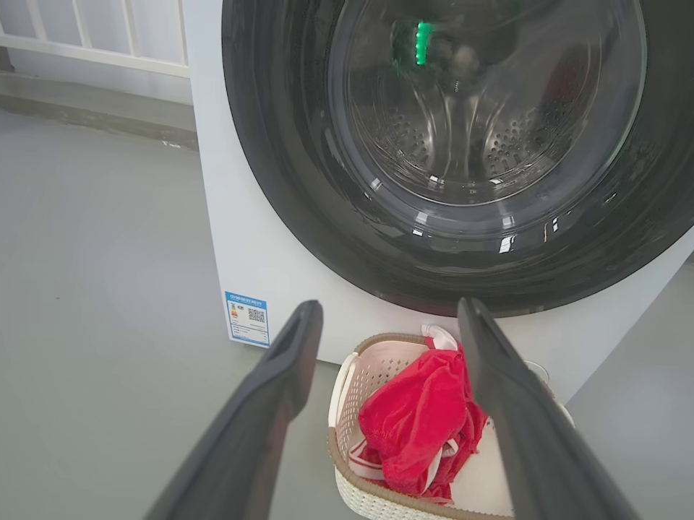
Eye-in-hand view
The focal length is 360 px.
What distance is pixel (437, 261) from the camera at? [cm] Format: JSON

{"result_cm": 41.6}

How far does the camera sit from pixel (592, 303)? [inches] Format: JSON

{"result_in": 16.7}

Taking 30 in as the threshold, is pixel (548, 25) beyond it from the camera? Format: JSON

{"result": false}

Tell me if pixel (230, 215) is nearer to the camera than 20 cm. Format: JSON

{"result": false}

